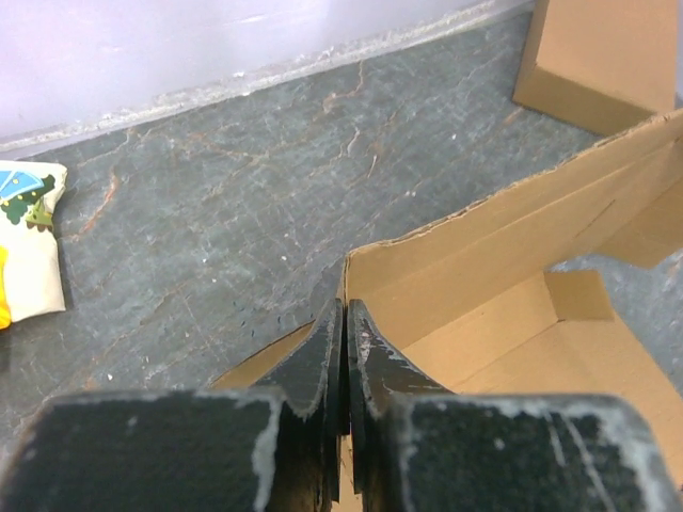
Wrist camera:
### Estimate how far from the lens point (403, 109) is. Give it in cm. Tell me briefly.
The camera is separated from point (403, 109) by 53.4 cm.

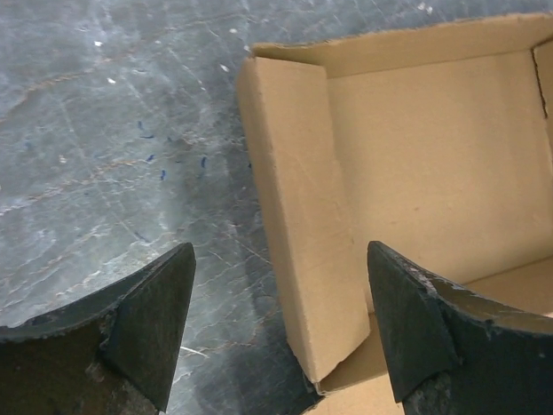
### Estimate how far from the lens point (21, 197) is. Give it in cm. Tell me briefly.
The camera is separated from point (21, 197) by 21.2 cm.

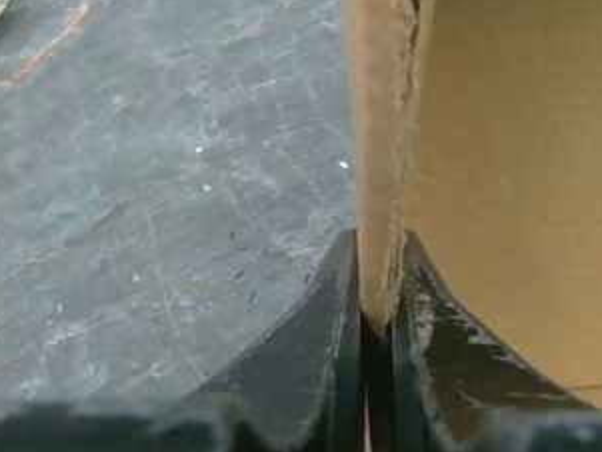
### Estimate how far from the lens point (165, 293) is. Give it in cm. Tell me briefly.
The camera is separated from point (165, 293) by 39.6 cm.

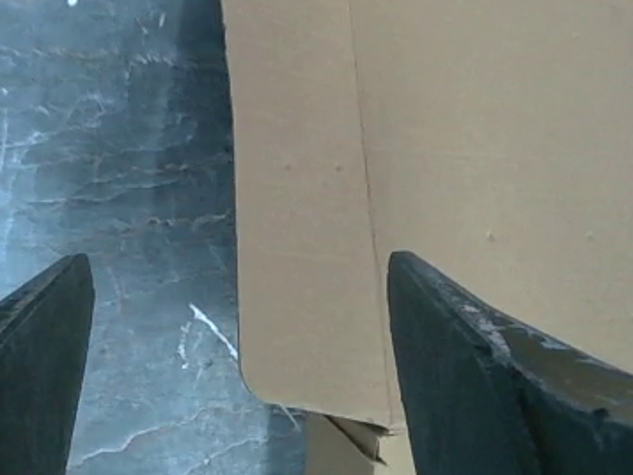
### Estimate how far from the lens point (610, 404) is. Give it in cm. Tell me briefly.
The camera is separated from point (610, 404) by 7.7 cm.

